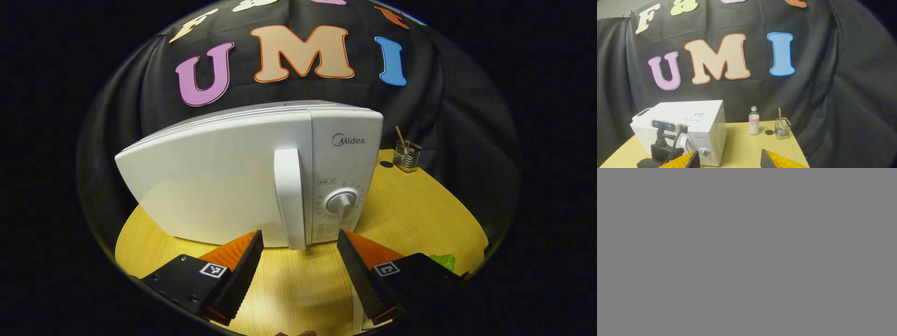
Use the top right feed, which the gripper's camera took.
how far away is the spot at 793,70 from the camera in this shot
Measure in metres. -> Approximately 0.716 metres
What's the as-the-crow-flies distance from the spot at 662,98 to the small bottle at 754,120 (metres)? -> Approximately 0.694 metres
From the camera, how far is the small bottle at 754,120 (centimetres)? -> Approximately 64.4 centimetres
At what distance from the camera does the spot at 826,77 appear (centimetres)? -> Approximately 69.9 centimetres
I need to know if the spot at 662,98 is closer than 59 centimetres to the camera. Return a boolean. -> False
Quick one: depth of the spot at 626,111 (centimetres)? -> Approximately 67.0 centimetres
